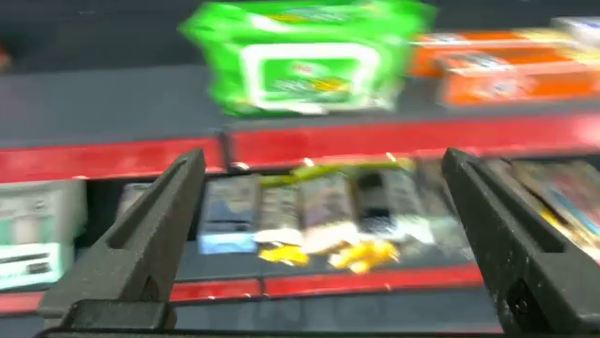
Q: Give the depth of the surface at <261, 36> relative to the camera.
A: Looks like 0.266 m.
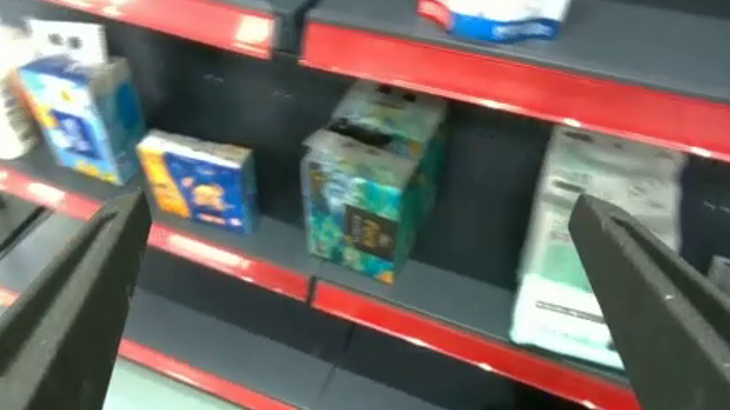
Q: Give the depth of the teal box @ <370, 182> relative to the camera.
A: Looks like 0.647 m.
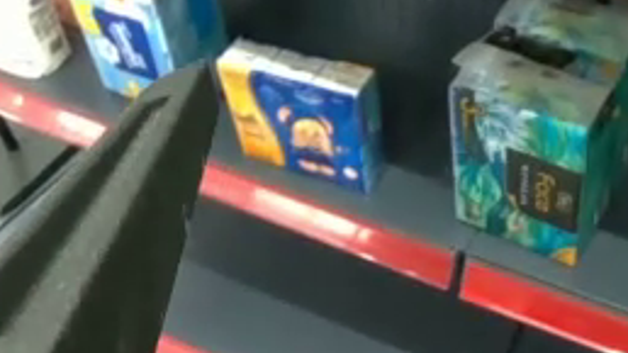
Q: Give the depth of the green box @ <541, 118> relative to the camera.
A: Looks like 0.632 m.
